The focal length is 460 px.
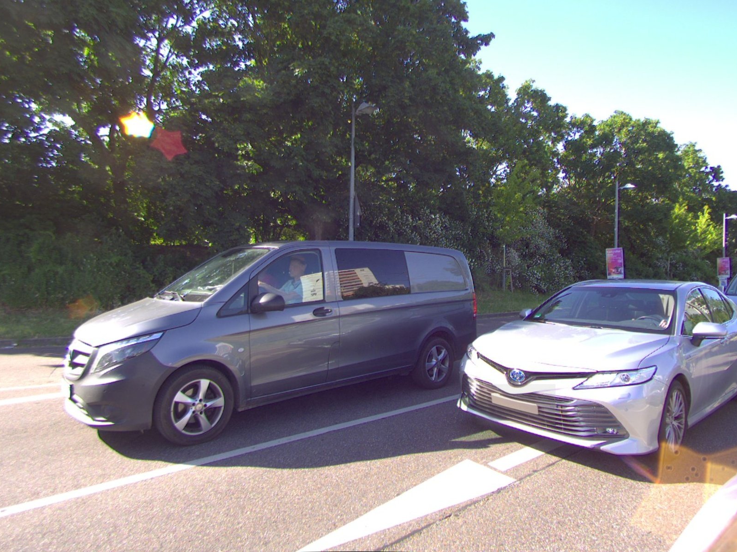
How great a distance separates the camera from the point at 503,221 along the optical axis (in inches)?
909

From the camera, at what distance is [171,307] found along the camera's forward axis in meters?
4.14

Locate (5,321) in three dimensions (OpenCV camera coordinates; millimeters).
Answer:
(-8207, 1001, 10186)

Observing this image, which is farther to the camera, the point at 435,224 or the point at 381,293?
the point at 435,224

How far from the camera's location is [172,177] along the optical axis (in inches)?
455

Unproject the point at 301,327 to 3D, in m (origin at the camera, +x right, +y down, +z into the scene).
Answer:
(-0.69, 0.50, 4.65)

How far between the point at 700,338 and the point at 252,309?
4206 mm

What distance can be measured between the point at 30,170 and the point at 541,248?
2392 centimetres

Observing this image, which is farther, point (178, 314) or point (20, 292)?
point (20, 292)

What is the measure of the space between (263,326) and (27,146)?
1337cm

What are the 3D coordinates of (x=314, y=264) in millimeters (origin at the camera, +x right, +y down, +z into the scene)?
(-620, -128, 5244)

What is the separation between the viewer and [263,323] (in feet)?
14.4

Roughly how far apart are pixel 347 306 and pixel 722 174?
193ft

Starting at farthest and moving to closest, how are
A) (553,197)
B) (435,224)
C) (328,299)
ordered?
(553,197) > (435,224) > (328,299)

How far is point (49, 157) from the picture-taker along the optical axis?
13702 mm

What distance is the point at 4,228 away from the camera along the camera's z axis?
43.0 ft

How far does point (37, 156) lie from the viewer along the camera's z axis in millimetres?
13337

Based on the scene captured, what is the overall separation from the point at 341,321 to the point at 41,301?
10.1 meters

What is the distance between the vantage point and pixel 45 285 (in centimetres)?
1155

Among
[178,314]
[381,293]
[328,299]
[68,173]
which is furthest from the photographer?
[68,173]

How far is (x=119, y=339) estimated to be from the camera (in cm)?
379

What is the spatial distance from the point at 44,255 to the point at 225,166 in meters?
5.29

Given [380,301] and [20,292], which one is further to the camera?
[20,292]
